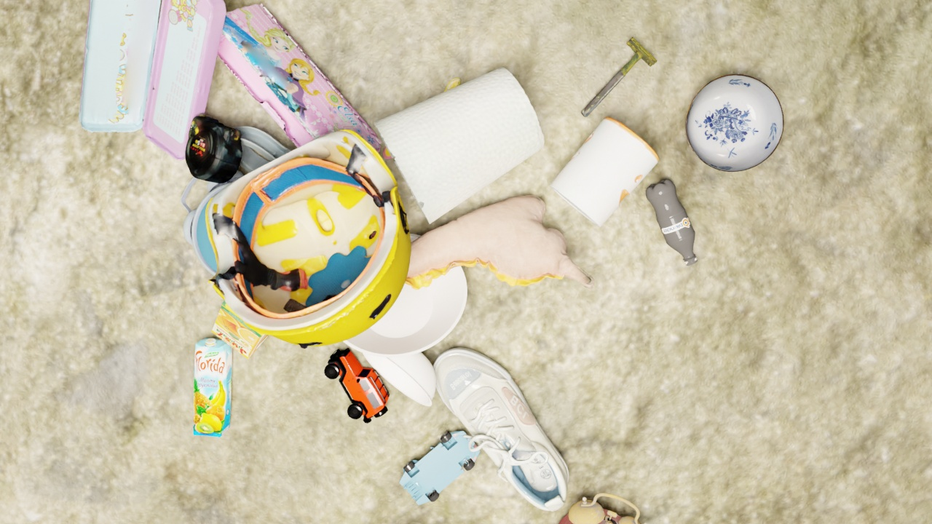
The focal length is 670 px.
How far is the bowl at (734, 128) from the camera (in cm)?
80.4
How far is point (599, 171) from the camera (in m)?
0.757
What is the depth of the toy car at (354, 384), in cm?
85.5
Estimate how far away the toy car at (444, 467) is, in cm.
87.8
